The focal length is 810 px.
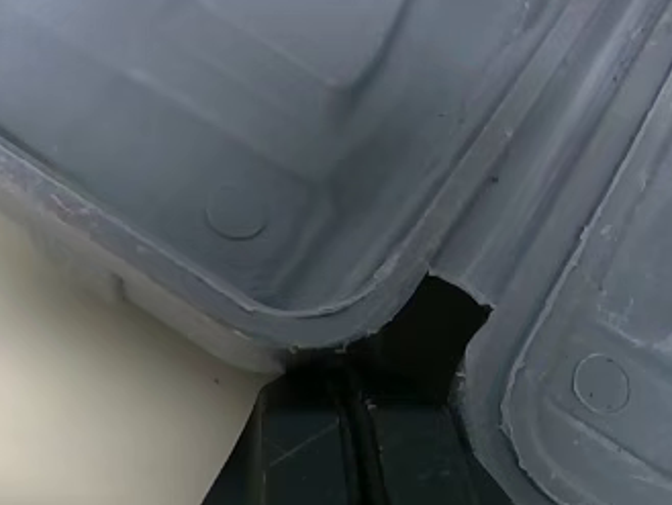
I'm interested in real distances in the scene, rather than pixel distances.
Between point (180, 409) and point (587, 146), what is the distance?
5.9 cm

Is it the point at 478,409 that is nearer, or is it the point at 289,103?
the point at 478,409

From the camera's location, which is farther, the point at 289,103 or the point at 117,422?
the point at 289,103

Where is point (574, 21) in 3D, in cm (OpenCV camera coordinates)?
(3.1, -3.0, 11.0)

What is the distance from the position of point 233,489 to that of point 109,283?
3.1 centimetres

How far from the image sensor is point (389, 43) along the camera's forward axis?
116 millimetres

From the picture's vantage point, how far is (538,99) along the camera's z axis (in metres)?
0.10

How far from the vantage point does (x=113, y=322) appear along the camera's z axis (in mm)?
93

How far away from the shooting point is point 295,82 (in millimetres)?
112

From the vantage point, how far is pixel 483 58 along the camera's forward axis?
0.381 feet

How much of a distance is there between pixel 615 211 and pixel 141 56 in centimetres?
6.5

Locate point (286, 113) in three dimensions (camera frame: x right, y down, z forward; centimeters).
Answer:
(-0.7, -1.9, 11.0)

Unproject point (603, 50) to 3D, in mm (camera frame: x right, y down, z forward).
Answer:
(34, -26, 109)

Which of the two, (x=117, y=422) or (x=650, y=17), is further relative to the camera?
(x=650, y=17)

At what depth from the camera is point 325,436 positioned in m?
0.07

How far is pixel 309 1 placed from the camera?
118mm

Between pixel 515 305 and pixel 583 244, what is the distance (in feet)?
0.04

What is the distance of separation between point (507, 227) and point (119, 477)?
0.05 m

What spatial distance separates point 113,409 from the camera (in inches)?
3.56

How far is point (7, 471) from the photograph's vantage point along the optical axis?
0.09 m
